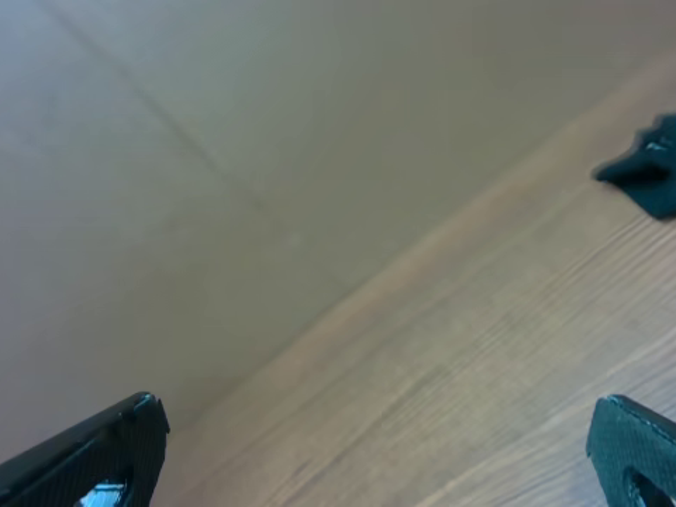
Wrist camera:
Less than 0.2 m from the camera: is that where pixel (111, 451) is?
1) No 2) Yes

2

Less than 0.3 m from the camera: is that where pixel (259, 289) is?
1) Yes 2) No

2

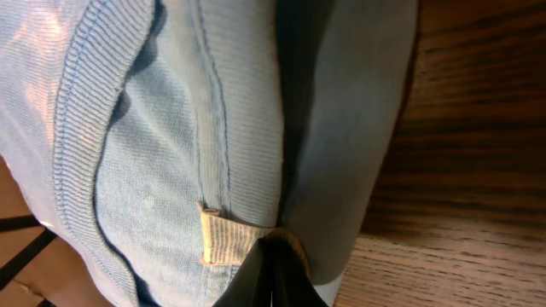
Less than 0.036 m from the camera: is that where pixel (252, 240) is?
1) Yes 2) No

2

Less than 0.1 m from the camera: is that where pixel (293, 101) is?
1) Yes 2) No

1

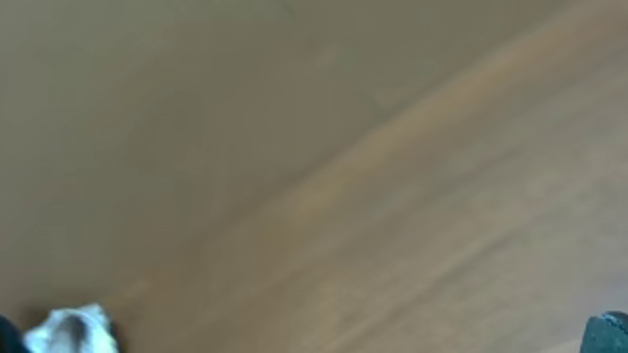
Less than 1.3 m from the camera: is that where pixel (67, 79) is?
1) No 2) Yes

2

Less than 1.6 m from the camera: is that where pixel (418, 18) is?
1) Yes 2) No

1

